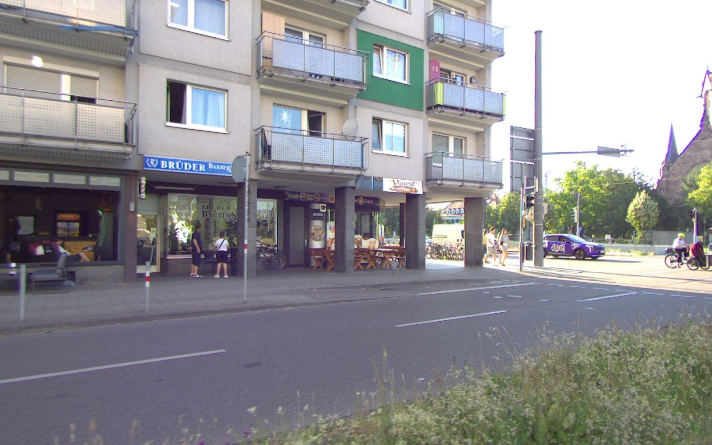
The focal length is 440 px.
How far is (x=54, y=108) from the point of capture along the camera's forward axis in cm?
1032

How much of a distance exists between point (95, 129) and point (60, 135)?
1.61 m

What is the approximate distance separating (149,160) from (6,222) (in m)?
8.11

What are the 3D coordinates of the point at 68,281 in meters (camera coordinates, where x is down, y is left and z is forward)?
(1.52, 7.64, 11.30)

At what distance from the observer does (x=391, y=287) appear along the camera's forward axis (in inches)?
492

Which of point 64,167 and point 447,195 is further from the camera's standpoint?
point 447,195

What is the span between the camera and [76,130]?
10.5 m

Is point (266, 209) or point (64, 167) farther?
point (266, 209)

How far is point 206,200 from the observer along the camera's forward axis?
60.1ft

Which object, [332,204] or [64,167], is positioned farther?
[332,204]

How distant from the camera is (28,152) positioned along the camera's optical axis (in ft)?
35.2

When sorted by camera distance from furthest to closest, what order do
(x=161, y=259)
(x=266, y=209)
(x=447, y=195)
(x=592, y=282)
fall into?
(x=447, y=195), (x=266, y=209), (x=161, y=259), (x=592, y=282)

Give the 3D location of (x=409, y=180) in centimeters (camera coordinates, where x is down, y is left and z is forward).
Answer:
(-161, -216, 1779)

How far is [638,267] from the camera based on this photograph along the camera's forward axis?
19.9 metres

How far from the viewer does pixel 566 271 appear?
18.2m

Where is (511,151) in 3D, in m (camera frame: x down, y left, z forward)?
(-3.50, -7.92, 22.67)

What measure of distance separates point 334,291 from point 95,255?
8855 millimetres

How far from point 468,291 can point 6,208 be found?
16478 mm

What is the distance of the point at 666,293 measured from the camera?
36.2 ft

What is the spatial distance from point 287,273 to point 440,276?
5183 mm

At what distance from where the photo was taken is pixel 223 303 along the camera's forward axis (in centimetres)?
906

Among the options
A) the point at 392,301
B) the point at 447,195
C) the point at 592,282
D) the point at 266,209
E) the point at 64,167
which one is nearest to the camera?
the point at 392,301

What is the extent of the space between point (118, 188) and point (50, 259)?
2444 millimetres
